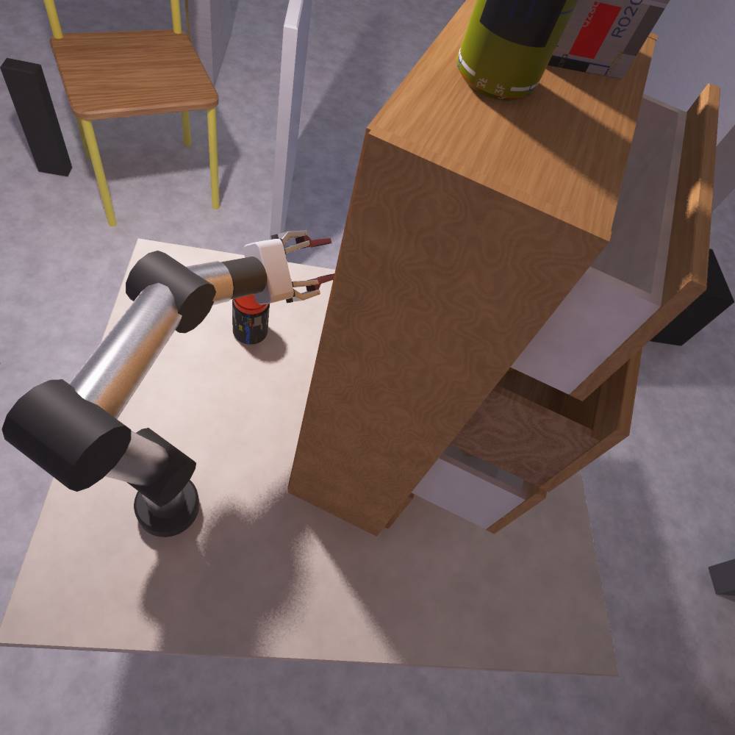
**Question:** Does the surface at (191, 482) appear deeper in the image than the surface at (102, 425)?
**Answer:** Yes.

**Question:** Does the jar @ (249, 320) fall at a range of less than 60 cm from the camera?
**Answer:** No.

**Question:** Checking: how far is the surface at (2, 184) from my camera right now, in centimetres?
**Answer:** 199.7

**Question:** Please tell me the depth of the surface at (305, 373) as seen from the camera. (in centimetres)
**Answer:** 103.3

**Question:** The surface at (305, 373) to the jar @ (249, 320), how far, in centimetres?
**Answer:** 14.6

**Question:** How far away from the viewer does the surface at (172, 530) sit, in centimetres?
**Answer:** 81.1

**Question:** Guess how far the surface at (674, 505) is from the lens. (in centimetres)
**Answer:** 184.5

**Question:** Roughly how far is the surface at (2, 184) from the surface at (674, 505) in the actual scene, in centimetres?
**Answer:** 261.8

